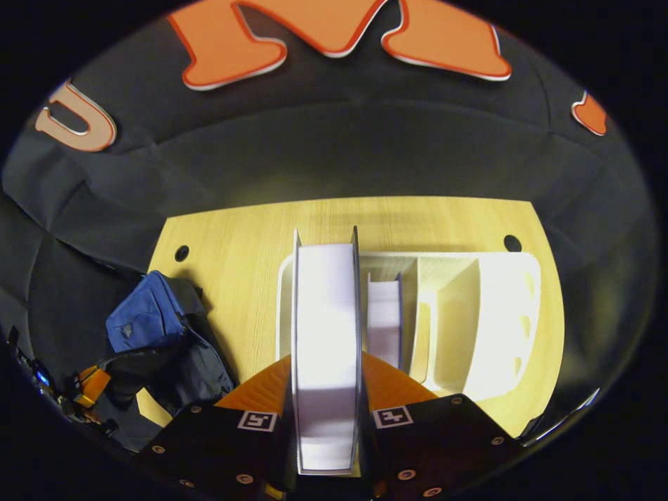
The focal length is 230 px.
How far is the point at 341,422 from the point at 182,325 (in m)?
0.392

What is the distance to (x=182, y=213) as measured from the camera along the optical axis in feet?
1.826

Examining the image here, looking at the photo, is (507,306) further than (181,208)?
No

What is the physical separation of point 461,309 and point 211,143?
0.471 m

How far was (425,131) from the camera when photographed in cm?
25.8

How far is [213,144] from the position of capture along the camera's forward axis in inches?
11.15

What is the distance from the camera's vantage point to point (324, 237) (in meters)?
0.499

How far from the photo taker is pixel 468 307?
26.5cm

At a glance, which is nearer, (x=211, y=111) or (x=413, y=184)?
(x=211, y=111)

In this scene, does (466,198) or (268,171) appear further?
(466,198)

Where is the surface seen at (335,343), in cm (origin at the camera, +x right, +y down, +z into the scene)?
(0.1, 4.7, 9.5)

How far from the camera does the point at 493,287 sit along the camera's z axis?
0.236 m

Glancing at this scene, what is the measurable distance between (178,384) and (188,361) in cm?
8.1

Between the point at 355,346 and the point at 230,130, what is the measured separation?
33.0 cm

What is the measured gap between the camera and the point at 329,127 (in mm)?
268

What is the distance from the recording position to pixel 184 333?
1.103ft

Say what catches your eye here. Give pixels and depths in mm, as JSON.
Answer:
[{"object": "bookshelf", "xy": [498, 313], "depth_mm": 227}, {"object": "book", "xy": [325, 334], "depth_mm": 96}, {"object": "schoolbag", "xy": [146, 324], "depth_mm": 345}]

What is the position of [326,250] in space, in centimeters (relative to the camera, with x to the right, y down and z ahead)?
(-0.4, 0.0, 11.3)
